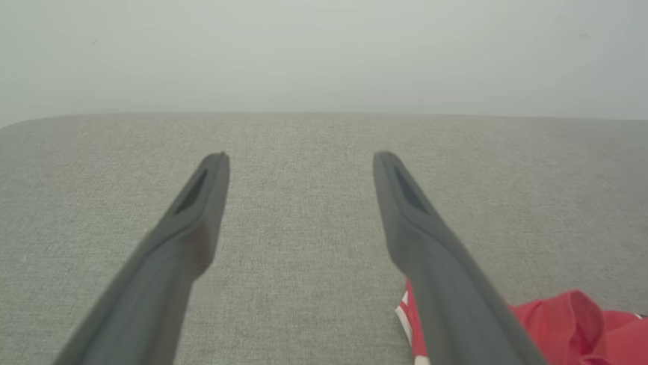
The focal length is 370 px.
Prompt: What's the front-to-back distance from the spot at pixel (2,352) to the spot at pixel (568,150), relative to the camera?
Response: The gap is 201 millimetres.

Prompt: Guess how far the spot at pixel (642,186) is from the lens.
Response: The spot at pixel (642,186) sits about 366 millimetres away.

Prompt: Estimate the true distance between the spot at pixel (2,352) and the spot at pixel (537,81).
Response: Straight line: 817 millimetres.

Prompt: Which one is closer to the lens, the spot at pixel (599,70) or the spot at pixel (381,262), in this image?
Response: The spot at pixel (381,262).

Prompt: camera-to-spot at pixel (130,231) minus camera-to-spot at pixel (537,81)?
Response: Close to -391 millimetres.

